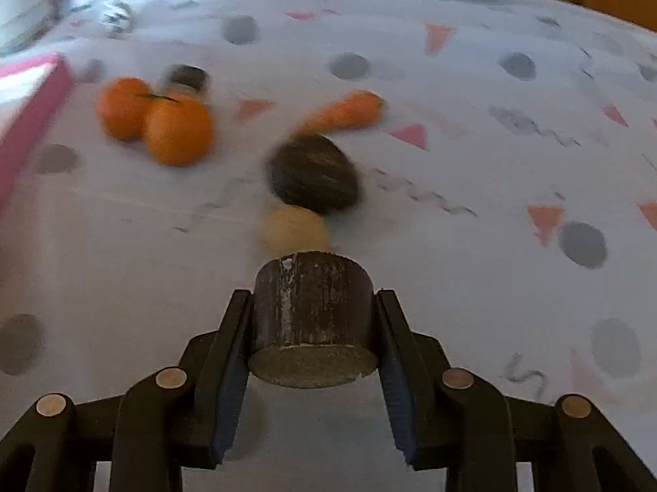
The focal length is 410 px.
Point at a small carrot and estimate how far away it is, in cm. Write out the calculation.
Pixel: (360, 108)
Endpoints: (308, 115), (384, 105)
Span in the image = √((384 - 308)² + (115 - 105)²) = 77 px
Actual span ≈ 4.6 cm
Distance = focal length · actual span / span in the image = 410 · 4.6 / 77 = 24.5 cm
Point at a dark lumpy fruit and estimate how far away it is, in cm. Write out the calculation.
Pixel: (312, 173)
Endpoints: (269, 182), (355, 168)
Span in the image = √((355 - 269)² + (182 - 168)²) = 87 px
Actual span ≈ 4.0 cm
Distance = focal length · actual span / span in the image = 410 · 4.0 / 87 = 18.9 cm
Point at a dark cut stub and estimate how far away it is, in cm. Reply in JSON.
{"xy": [312, 338], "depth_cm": 9.1}
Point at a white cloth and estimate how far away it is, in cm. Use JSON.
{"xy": [585, 206], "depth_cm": 19.6}
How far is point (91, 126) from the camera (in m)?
0.247
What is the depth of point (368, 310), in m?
0.103
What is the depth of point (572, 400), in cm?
6.4
